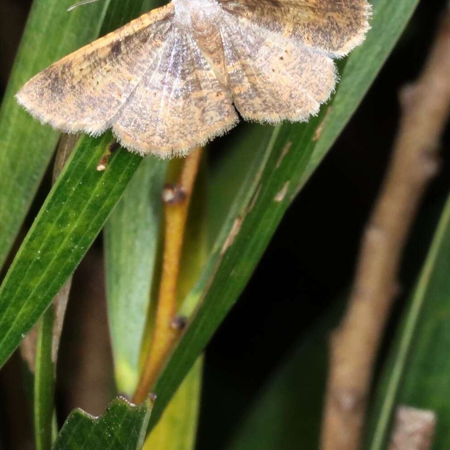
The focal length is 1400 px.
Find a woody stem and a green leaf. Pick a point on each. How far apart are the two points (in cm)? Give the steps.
Woody stem: at (170, 268), depth ~ 12.1 cm
Green leaf: at (264, 200), depth ~ 11.8 cm
Offset across the image ~ 1.0 cm
Depth offset = 12.1 - 11.8 = 0.3 cm
Straight-line distance = sqrt(offset across the image**2 + depth offset**2) = sqrt(1.0**2 + 0.3**2) = 1.0 cm
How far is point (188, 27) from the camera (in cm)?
11.9
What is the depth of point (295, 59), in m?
0.118
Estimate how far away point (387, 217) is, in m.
0.158
